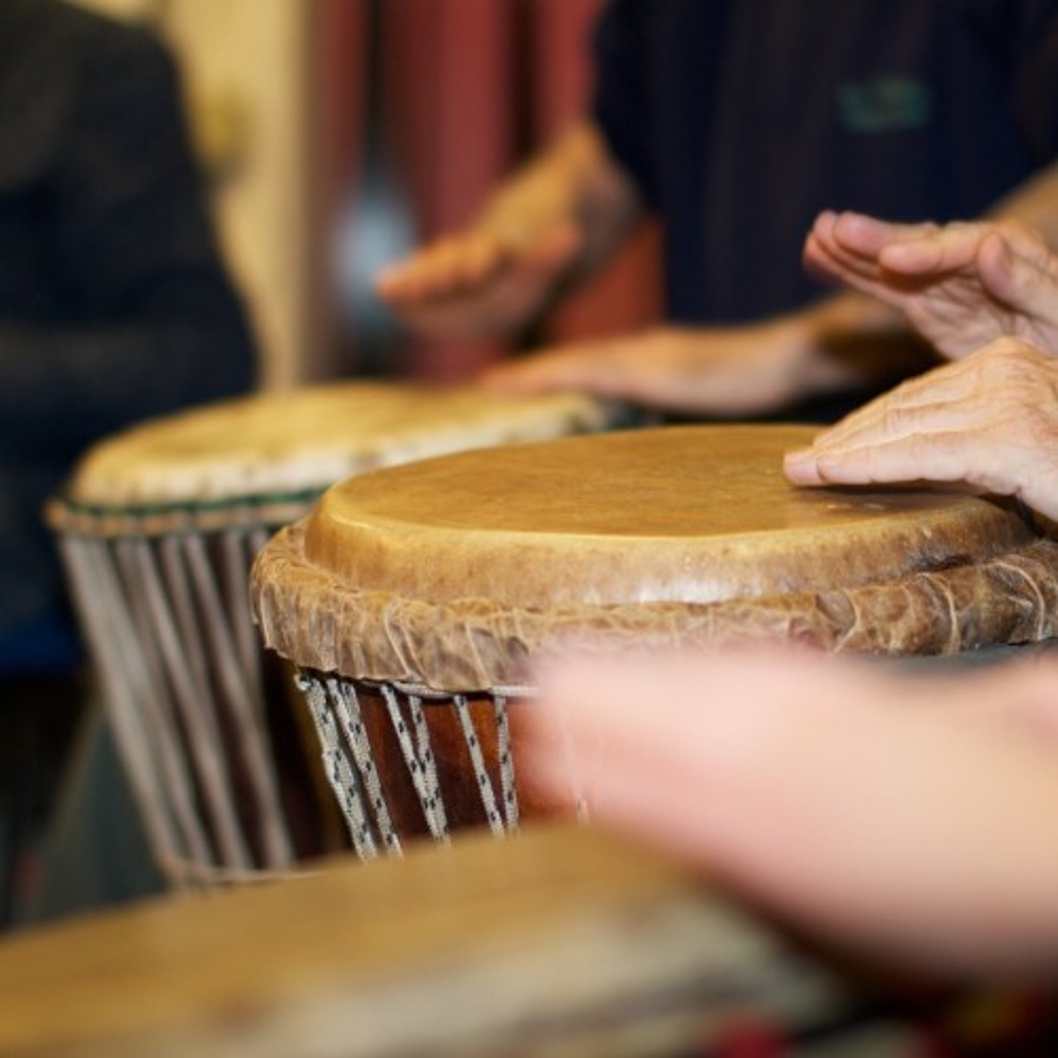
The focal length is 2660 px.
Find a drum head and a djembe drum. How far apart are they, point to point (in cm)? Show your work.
Drum head: at (297, 449), depth ≈ 145.3 cm
Djembe drum: at (193, 595), depth ≈ 150.9 cm
Difference across the image ≈ 10.3 cm
Depth difference = 150.9 - 145.3 = 5.6 cm
Total distance = √(difference across the image² + depth difference²) = √(10.3² + 5.6²) = 11.7 cm
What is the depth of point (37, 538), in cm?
184.8
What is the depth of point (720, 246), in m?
1.770
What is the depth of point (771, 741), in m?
0.787
